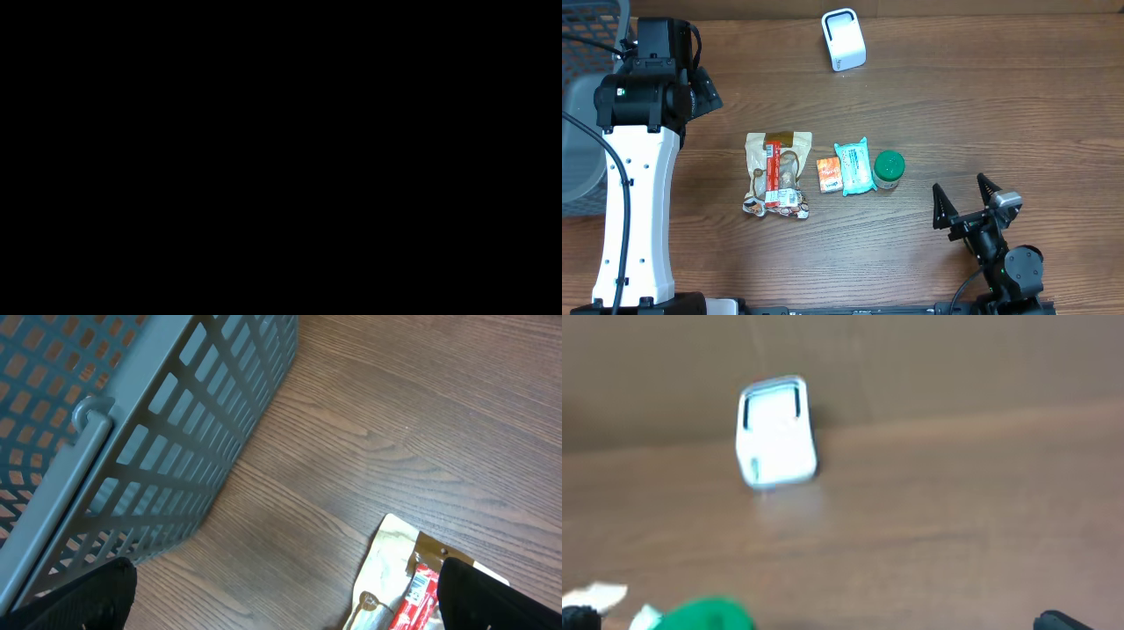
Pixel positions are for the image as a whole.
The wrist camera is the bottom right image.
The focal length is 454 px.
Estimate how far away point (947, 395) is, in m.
0.599
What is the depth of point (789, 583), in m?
0.383
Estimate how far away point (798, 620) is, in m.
0.343
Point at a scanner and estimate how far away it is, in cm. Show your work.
Location: (774, 431)
Edge pixels: (734, 438), (812, 427)
Apparent size = √((812 - 734)² + (438 - 427)²) = 79 px
Physical size ≈ 9.3 cm
Depth = focal length × physical size / apparent size = 454 × 9.3 / 79 = 53.4 cm
